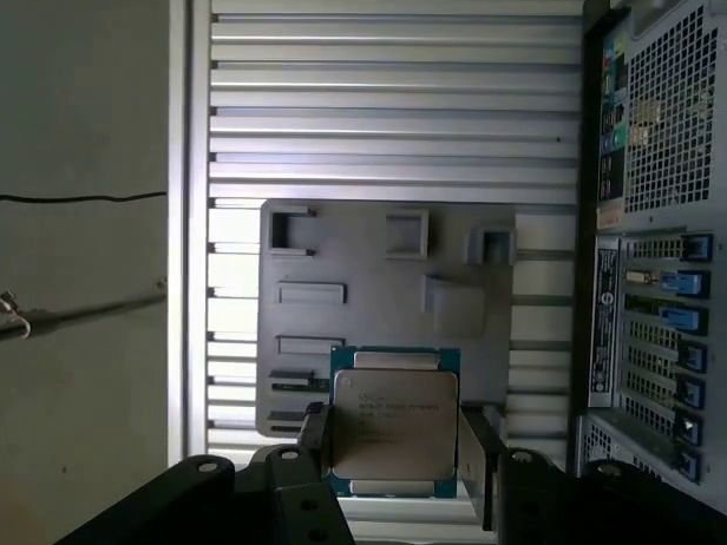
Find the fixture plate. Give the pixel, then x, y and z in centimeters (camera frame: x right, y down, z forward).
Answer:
(369, 263), at (0.5, -0.7, 40.1)

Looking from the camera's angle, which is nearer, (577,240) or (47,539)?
(577,240)

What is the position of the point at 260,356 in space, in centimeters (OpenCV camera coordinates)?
(-9.0, 7.4, 40.6)

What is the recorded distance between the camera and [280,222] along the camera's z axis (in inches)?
15.25

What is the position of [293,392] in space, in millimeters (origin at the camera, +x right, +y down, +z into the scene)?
(-59, 100, 388)

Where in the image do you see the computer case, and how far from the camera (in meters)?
(653, 228), 0.306 meters

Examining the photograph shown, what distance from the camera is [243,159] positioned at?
0.41 meters

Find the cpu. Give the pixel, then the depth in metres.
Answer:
(395, 418), 0.159 metres

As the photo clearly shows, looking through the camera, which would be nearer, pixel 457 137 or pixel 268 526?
pixel 268 526

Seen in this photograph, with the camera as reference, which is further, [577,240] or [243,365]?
[243,365]

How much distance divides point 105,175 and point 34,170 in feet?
0.65

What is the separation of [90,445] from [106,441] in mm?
50

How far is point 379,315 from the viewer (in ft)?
1.32

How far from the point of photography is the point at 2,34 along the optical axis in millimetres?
1233

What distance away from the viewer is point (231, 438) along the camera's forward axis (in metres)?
0.42

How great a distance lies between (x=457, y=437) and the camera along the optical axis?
160mm

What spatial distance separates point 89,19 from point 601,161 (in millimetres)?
1376

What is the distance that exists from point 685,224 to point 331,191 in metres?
0.26

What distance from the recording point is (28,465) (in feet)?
4.20

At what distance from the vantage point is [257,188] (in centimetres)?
40.9
